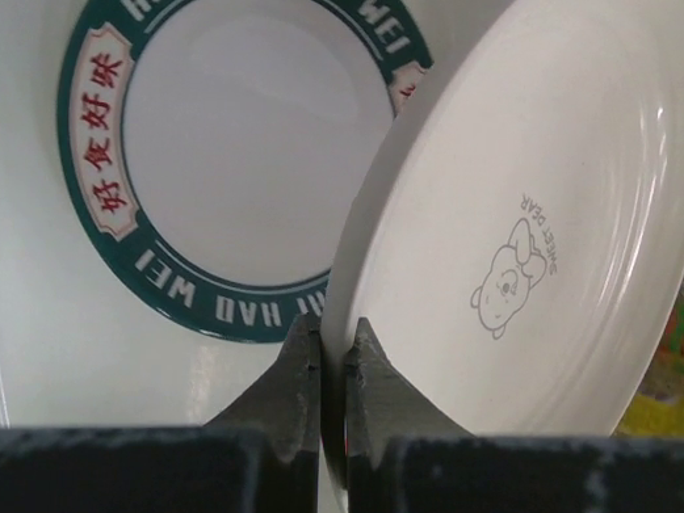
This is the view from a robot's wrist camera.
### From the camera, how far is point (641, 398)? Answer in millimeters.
approximately 375 mm

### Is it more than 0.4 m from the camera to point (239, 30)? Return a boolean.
false

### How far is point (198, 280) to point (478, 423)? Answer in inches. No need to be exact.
approximately 6 in

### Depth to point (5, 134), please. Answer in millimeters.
approximately 233 mm

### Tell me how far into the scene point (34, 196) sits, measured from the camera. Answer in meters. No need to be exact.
approximately 0.24 m

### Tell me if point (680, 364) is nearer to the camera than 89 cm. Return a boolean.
true

